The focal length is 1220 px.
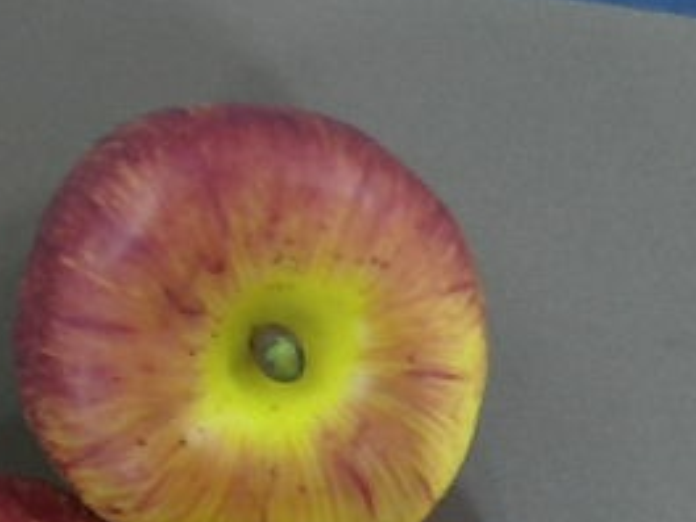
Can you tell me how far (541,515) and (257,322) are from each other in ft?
0.314

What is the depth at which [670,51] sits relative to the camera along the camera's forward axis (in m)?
0.235

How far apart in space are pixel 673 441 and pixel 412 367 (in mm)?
91

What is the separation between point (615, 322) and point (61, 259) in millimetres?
117

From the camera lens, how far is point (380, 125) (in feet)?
0.733

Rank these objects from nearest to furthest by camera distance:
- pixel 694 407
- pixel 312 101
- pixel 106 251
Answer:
pixel 106 251, pixel 312 101, pixel 694 407

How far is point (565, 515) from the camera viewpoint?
0.237m

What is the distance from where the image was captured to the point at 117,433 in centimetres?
15.8

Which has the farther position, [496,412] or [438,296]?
[496,412]

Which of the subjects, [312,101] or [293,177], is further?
[312,101]

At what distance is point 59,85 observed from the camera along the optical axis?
210mm

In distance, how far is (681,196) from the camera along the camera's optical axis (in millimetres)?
237

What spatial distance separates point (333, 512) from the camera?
0.540 feet

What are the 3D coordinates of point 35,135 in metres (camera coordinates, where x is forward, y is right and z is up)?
(0.210, -0.055, 0.022)

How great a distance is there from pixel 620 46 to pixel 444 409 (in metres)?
0.094

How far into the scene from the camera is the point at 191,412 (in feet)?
0.524

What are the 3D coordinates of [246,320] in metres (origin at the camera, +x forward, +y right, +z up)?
(0.161, -0.013, -0.008)

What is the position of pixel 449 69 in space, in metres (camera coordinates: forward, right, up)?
(0.225, 0.018, 0.035)

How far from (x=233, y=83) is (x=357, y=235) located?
0.065m

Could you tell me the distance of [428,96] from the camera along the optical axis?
225 millimetres

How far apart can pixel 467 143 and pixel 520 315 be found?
3.3cm

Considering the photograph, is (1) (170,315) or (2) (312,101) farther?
(2) (312,101)

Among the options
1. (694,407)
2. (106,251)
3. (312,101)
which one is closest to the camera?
(106,251)
